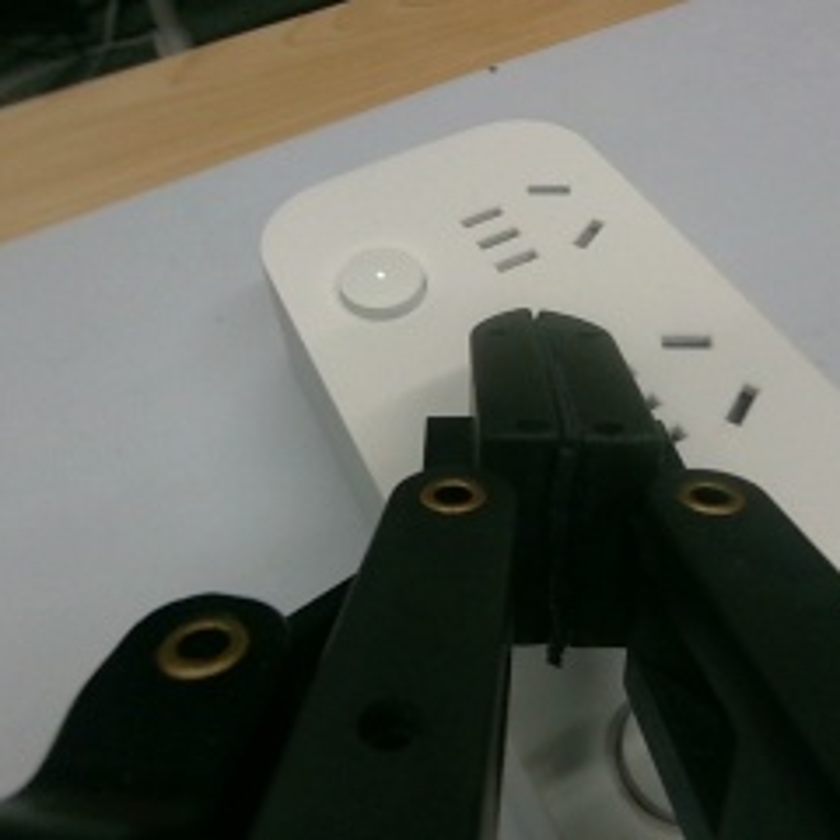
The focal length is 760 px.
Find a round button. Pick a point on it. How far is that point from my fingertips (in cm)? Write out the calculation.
Where the fingertips would meet: pixel (547, 434), depth ≈ 11.2 cm
Round button: pixel (383, 281), depth ≈ 13.1 cm
Ahead = object depth - fingertip depth = 13.1 - 11.2 = 1.9 cm
Right of the fingertips ≈ -2.7 cm
Down from the fingertips ≈ -2.6 cm
Total distance = √(ahead² + right² + down²) = √(1.9² + (-2.7)² + (-2.6)²) = 4.2 cm
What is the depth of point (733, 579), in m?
0.064
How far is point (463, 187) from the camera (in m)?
0.147
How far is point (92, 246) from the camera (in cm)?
18.8
